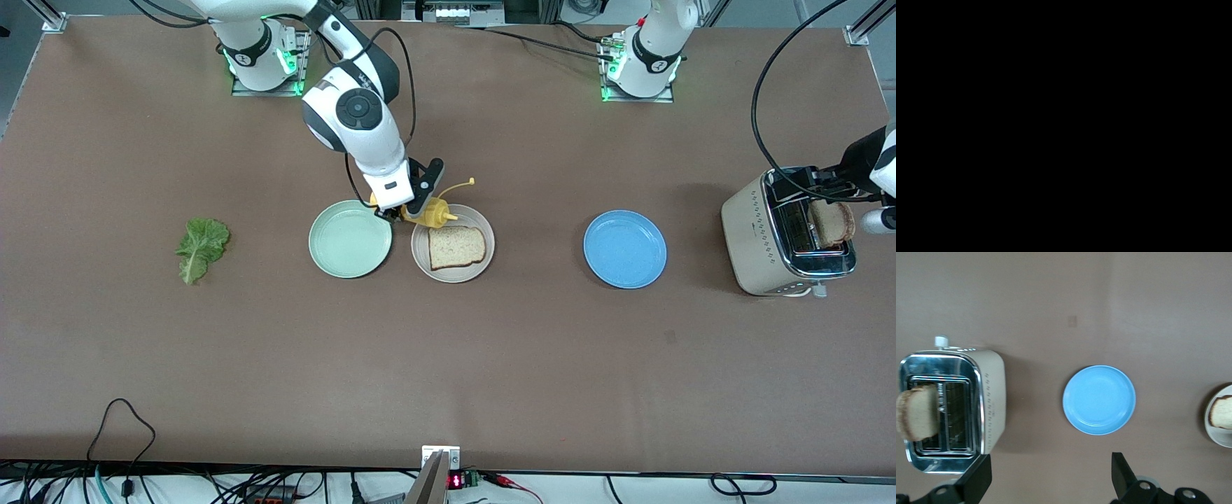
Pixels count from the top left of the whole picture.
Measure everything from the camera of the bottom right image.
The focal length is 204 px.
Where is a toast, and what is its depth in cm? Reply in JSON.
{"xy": [917, 415], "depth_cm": 35.6}
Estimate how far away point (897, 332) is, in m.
0.522
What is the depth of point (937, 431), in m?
0.399
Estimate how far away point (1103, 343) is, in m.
0.547
